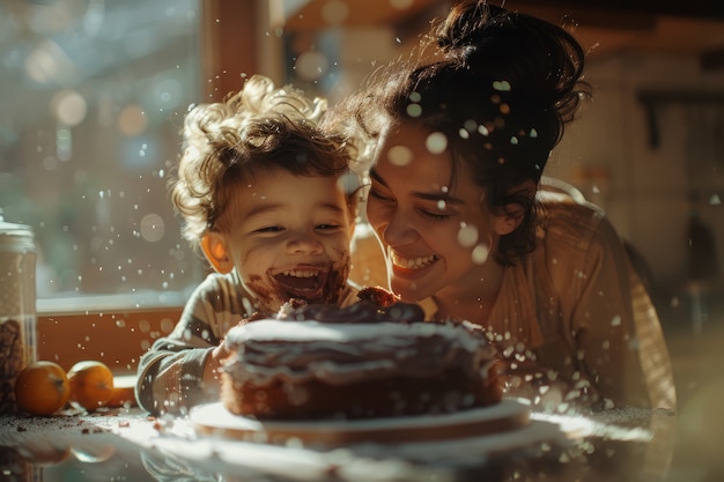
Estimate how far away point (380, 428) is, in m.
0.52
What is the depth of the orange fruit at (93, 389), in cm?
89.5
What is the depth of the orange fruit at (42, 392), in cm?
82.6
